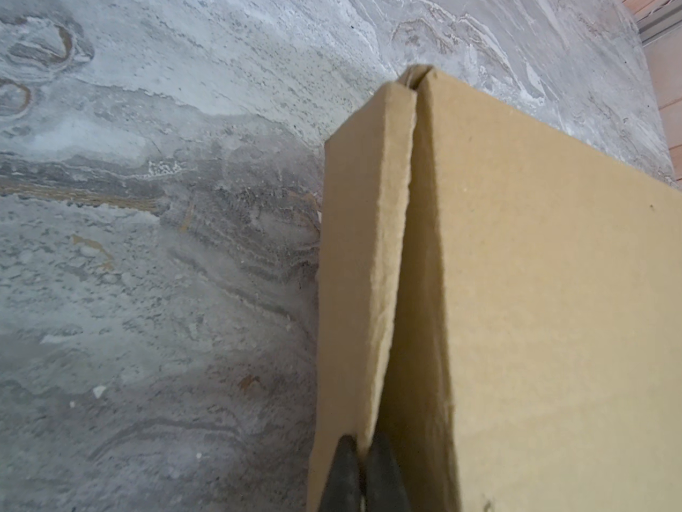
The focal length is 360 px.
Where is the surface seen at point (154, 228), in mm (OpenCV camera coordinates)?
(-73, -10, 147)

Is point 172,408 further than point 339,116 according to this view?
No

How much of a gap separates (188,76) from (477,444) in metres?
0.173

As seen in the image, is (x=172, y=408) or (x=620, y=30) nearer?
(x=172, y=408)

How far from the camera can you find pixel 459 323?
0.090 m

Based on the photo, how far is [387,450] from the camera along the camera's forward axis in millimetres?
87

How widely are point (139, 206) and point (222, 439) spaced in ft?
0.300

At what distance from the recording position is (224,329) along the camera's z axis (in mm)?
154

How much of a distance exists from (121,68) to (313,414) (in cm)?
15.9

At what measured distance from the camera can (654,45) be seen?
621 mm

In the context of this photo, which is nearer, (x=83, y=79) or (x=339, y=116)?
(x=83, y=79)

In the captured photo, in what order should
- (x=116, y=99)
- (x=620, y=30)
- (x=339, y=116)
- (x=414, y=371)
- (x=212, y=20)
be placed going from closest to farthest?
(x=414, y=371), (x=116, y=99), (x=212, y=20), (x=339, y=116), (x=620, y=30)

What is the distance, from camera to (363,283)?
9.0 cm

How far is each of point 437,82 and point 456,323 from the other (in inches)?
2.48

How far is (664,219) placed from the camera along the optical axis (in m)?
0.177

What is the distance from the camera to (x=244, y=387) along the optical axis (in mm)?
155

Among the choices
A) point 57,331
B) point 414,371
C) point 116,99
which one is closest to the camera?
point 414,371

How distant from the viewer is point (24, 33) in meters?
0.135

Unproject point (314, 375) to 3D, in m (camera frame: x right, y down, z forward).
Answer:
(-0.012, 0.052, 0.172)

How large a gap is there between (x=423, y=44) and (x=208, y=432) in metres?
0.263

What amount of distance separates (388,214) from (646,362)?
13.3 cm

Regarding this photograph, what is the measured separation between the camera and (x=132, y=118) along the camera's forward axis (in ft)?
0.490

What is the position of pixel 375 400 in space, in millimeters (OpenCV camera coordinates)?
(8, 31, 83)
